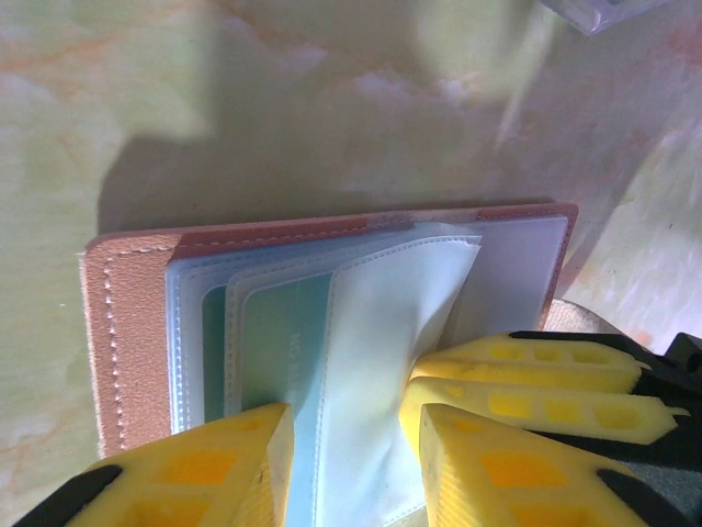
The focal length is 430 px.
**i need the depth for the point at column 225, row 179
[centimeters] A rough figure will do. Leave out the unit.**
8

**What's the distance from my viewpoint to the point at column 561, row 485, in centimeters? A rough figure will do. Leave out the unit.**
6

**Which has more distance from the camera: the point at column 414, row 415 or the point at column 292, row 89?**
point at column 414, row 415

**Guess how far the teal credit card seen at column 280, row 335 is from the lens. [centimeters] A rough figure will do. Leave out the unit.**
9

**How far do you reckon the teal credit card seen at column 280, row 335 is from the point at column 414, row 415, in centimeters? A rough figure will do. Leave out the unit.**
5

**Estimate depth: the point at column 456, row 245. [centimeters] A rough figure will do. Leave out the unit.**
12

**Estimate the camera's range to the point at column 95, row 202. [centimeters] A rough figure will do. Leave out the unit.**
7

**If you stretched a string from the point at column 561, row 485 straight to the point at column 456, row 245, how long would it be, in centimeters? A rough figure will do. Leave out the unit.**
7

